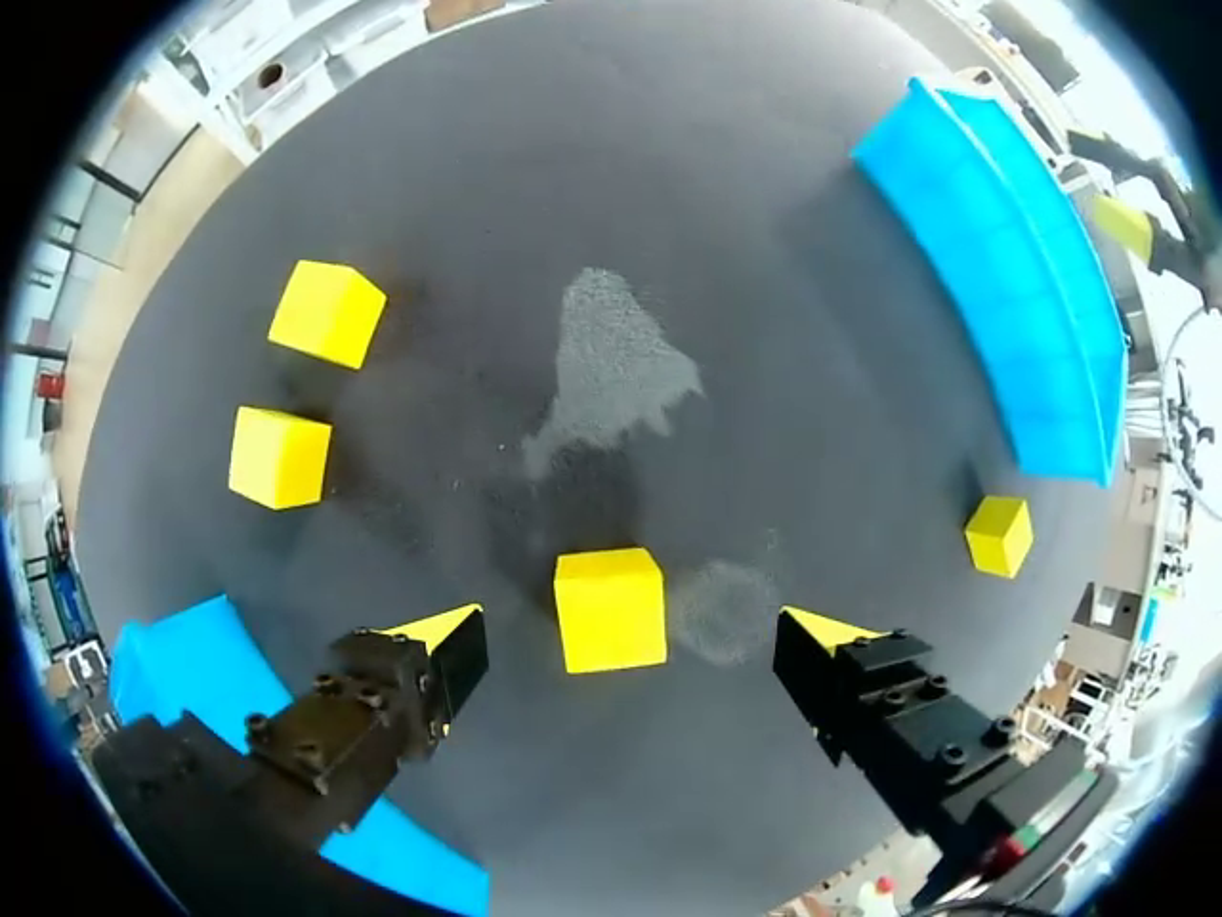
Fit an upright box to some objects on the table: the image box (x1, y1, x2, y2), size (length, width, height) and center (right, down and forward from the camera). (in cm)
yellow cube: [554, 548, 668, 674], [3.2, 3.0, 3.1], [-0.1, 4.5, 12.1] cm

